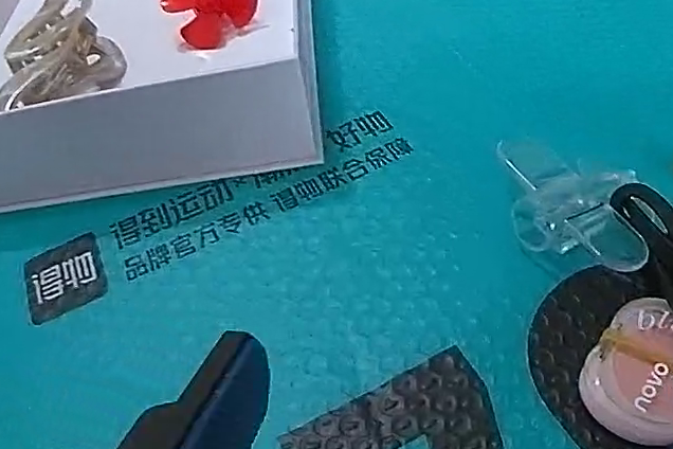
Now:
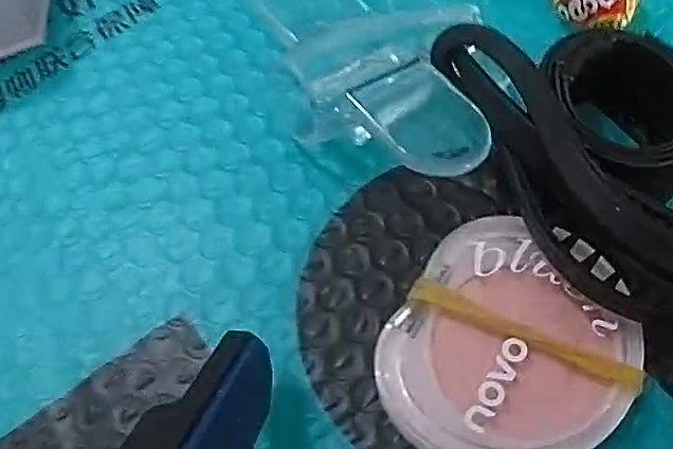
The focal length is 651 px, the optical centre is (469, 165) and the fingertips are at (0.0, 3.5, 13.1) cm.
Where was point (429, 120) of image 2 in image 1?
[610, 239]
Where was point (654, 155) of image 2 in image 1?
out of view
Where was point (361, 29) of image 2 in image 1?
[570, 182]
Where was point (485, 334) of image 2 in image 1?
[644, 362]
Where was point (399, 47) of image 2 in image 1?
[593, 195]
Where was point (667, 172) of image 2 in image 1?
out of view
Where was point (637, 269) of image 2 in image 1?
out of view
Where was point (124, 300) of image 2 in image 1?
[413, 336]
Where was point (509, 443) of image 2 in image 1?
[659, 420]
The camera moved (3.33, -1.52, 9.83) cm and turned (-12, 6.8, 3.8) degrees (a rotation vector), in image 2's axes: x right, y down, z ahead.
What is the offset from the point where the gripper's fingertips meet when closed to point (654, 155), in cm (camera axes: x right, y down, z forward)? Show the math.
In image 1: out of view, so can't triangulate
Depth ≈ 13.3 cm
Right of the camera = (x - centre x) × depth / focal length = (654 - 469) × 13.3 / 651 = 3.8 cm
Down from the camera = (y - centre y) × depth / focal length = (155 - 165) × 13.3 / 651 = -0.2 cm
From the fingertips = (right, down, depth) - fingertips = (3.8, -0.2, 13.3) - (0.0, 3.5, 13.1) = (3.8, -3.7, 0.2) cm
Between the fingers? no
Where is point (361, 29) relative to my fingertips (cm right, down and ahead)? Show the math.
In image 1: (570, 182)
Lens distortion: small
Corrected for the turn = (570, 182) rotated by (12, -6.8, -3.8) degrees = (489, 41)
Shift in x = 489 - 361 = 128 px
Pixels from centre = 489 - 469 = 20 px
Depth = (focal length × move right - pixels from centre × move ahead) / shift = (651 × 3.33 - 20 × 9.83) / 128 = (2167.83 - 196.6) / 128 = 1971.23 / 128 = 15.4 cm
Right of the camera = (x - centre x) × depth / focal length = (361 - 469) × 15.4 / 651 = -2.6 cm
Down from the camera = (y - centre y) × depth / focal length = (29 - 165) × 15.4 / 651 = -3.2 cm
From the fingertips = (right, down, depth) - fingertips = (-2.6, -3.2, 15.4) - (0.0, 3.5, 13.1) = (-2.6, -6.7, 2.3) cm
Between the fingers? no
